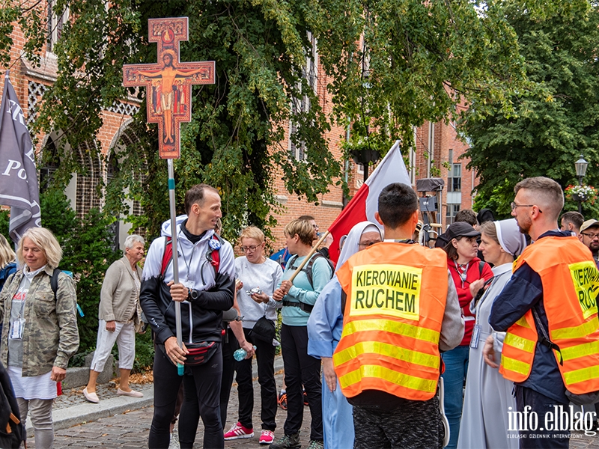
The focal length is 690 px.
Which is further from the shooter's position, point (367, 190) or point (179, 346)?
point (367, 190)

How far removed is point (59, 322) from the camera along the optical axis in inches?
213

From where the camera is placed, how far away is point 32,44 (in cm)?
1077

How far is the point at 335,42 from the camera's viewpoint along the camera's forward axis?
11.0 metres

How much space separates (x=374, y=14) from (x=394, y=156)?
511 cm

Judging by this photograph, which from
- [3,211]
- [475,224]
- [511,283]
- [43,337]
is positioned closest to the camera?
[511,283]

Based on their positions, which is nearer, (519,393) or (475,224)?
(519,393)

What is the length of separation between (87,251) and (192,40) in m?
3.49

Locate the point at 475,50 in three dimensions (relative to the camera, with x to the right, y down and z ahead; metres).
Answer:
(2.85, -2.83, 11.30)

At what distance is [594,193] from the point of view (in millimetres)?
23104

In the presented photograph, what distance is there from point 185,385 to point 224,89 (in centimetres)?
639

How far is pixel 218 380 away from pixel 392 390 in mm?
1907

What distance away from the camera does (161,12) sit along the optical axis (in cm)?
1053

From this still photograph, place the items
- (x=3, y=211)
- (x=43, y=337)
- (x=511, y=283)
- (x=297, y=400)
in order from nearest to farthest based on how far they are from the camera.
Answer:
(x=511, y=283) → (x=43, y=337) → (x=297, y=400) → (x=3, y=211)

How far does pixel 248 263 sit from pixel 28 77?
818 cm

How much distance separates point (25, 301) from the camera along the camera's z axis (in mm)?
5386

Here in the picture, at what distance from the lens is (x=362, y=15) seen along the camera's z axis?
35.6ft

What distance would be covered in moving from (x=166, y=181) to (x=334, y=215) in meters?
15.6

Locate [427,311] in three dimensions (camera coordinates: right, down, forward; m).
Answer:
(0.67, 0.45, 3.61)

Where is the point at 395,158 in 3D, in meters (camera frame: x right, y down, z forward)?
(0.86, -0.59, 6.22)

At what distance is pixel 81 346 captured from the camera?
9899 mm

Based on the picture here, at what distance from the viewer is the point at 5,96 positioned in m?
6.57
